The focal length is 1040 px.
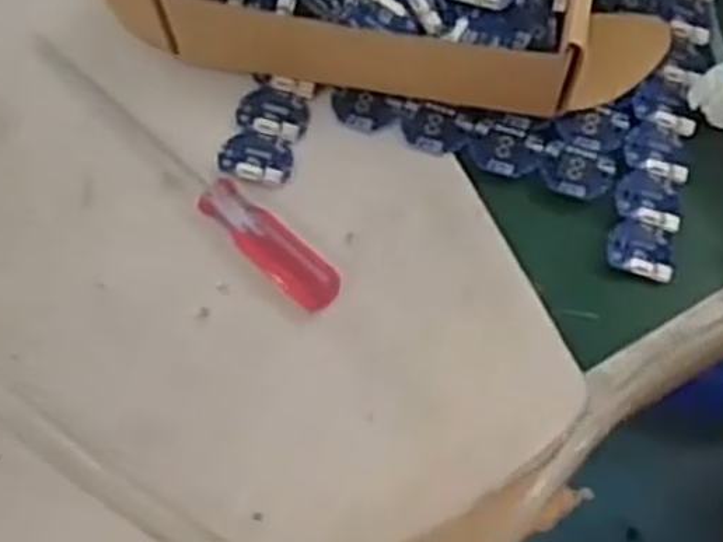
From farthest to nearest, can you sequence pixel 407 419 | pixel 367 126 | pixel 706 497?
pixel 706 497 > pixel 367 126 > pixel 407 419

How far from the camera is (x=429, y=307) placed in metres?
0.40

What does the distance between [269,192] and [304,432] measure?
0.10 metres

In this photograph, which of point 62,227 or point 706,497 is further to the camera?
point 706,497

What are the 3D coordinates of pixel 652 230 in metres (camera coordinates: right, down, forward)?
(0.118, -0.016, 0.411)

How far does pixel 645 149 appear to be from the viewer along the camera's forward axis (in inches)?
16.49

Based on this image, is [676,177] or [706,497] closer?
[676,177]

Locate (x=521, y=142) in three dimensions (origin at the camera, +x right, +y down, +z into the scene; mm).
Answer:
(66, -53, 422)

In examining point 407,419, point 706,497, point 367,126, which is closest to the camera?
point 407,419

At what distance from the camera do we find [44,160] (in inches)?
16.48

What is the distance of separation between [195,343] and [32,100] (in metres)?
0.12

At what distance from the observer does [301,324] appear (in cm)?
40.1

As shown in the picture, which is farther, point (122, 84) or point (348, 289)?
point (122, 84)

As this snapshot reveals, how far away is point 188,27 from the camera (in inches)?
16.40

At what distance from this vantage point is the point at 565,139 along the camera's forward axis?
1.381ft

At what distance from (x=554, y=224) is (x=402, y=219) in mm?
61

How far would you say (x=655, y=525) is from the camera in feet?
3.58

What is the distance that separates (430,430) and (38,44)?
22.8 centimetres

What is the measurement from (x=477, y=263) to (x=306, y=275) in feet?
0.22

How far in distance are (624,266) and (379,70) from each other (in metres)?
0.13

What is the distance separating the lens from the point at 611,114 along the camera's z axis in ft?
1.38

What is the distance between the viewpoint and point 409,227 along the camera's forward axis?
41.3 cm

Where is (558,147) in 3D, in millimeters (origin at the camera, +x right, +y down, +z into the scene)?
(81, -51, 420)
